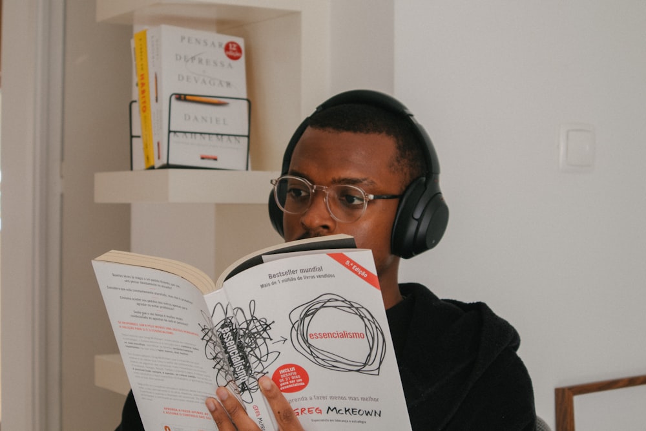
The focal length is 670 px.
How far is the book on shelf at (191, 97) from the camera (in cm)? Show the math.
Endpoints: (191, 28), (191, 167)
Actual size ≈ 27.9 cm
Apparent size = 167 − 28 = 139 px
Depth = focal length × actual size / apparent size = 670 × 27.9 / 139 = 134.5 cm
